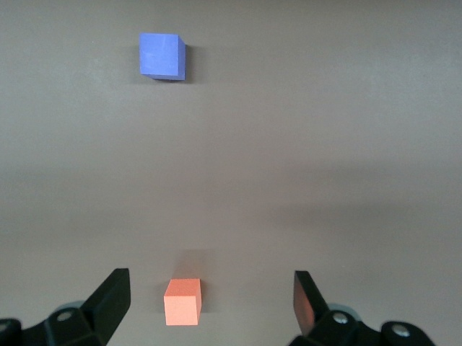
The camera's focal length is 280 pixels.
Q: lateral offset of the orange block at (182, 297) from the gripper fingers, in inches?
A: 3.2 inches left
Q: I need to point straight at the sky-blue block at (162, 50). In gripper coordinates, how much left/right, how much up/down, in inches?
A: 3.6 inches left and 8.5 inches up
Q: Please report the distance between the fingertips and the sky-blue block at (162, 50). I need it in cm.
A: About 36.9 centimeters
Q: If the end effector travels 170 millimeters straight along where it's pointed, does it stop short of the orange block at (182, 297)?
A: Yep
